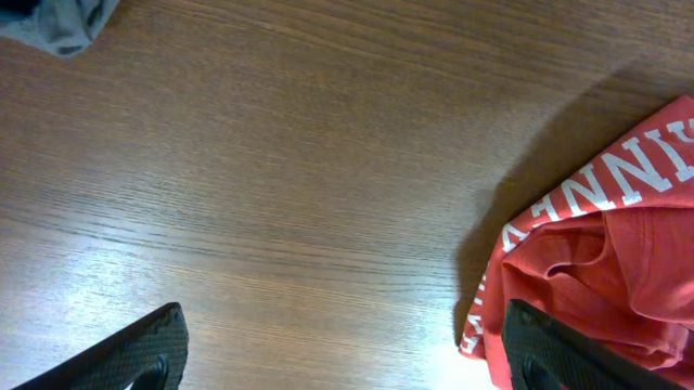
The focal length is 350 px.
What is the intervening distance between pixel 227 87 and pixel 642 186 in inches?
10.09

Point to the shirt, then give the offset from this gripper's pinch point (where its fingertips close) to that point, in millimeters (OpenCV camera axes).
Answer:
[607, 249], offset (173, 2, 136)

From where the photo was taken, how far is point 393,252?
0.27 metres

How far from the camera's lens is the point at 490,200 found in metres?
0.26

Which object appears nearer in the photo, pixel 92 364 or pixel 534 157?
pixel 92 364

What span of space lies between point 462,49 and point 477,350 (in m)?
0.24

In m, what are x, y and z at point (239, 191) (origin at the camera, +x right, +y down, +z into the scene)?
(-0.077, -0.003, 0.248)

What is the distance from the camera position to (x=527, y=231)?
240 millimetres

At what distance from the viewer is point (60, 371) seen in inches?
2.39

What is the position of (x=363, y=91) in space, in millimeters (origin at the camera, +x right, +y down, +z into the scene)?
(10, -66, 224)

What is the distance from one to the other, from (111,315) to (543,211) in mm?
343

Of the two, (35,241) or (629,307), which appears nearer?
(629,307)

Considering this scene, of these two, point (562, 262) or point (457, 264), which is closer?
point (562, 262)

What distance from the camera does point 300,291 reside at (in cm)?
28.3

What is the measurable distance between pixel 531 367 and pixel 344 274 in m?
0.20

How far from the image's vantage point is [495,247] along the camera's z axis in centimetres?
25.7

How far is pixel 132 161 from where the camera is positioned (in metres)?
0.24

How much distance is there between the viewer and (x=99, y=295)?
0.922ft
